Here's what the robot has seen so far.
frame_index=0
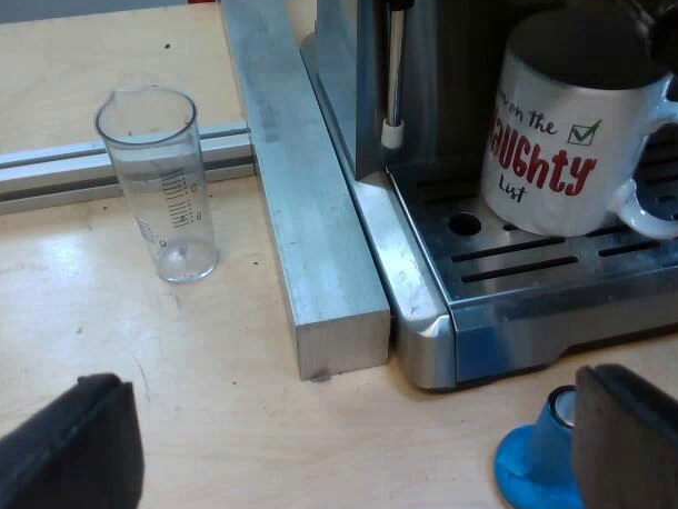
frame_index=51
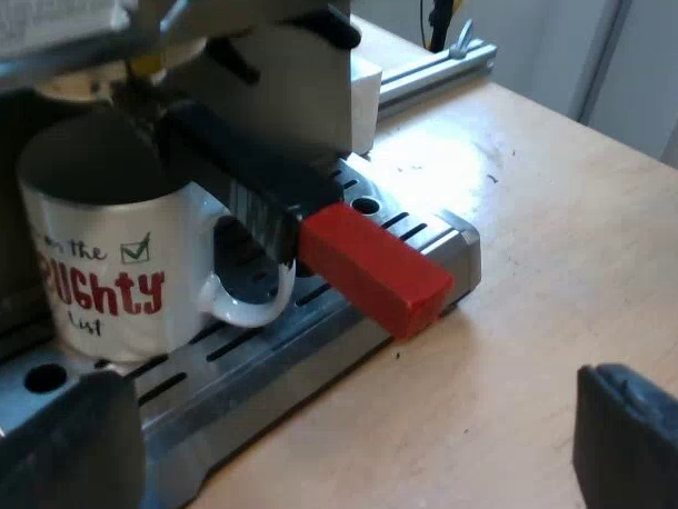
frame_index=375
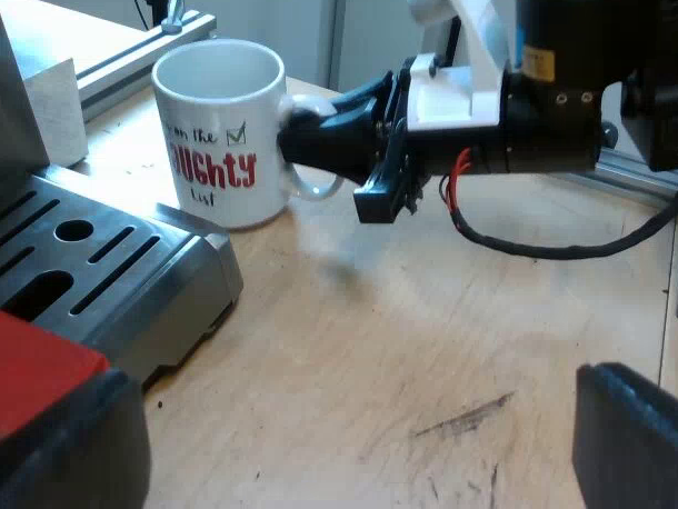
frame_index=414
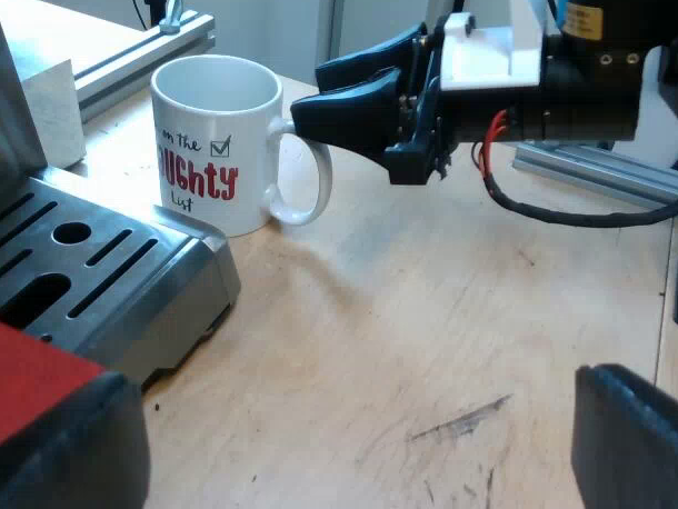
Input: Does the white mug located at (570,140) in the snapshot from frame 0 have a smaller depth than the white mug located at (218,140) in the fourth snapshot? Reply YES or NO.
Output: YES
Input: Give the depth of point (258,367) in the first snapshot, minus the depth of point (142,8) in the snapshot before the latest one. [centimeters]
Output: -79.1 cm
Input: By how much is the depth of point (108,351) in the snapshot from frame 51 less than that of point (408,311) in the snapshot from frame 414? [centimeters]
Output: 9.7 cm
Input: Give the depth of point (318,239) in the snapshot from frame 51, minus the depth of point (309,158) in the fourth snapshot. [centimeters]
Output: -34.8 cm
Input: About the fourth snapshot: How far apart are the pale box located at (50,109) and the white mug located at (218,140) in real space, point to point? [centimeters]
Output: Roughly 13.4 cm
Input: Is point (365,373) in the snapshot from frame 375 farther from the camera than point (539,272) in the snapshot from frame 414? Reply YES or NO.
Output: NO
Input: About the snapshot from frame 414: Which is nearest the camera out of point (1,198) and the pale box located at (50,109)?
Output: Point (1,198)
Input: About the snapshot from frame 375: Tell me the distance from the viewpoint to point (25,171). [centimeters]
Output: Roughly 38.8 cm
